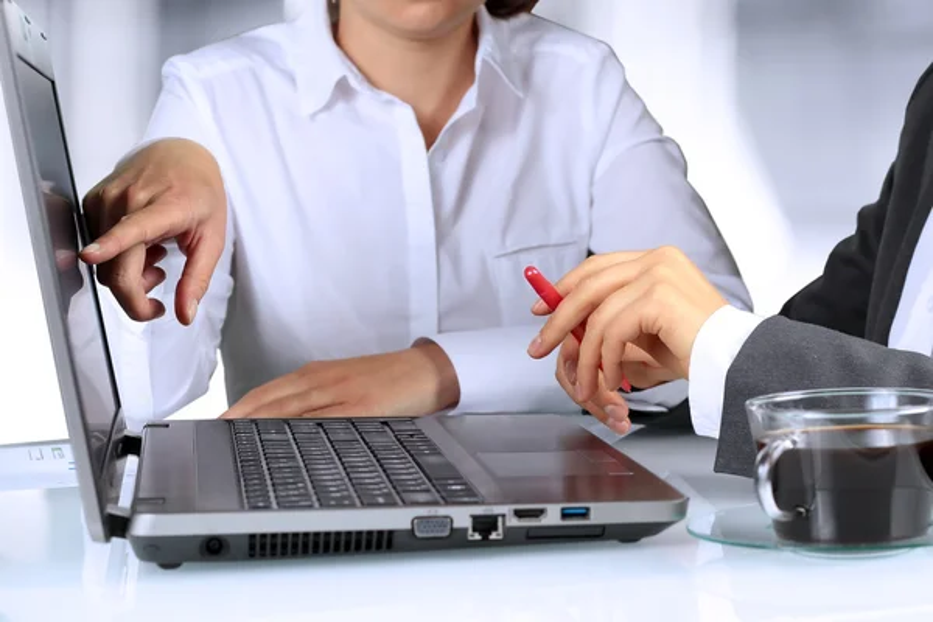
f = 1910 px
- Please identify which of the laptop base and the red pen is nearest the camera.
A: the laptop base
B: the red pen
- A
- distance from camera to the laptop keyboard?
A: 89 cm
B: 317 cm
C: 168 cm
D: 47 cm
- A
